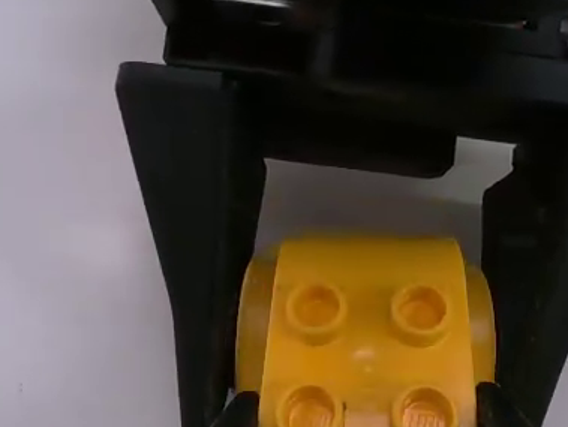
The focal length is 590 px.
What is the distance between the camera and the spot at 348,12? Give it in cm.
The camera is 10.3 cm from the spot at 348,12.

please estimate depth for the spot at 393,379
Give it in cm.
Estimated at 8.6 cm.

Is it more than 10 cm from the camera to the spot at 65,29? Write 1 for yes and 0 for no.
1

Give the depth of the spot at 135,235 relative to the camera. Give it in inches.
About 6.8 in.

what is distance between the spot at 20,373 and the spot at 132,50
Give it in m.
Best guess: 0.117 m.

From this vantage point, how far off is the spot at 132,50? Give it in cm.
I'd say 21.7 cm.

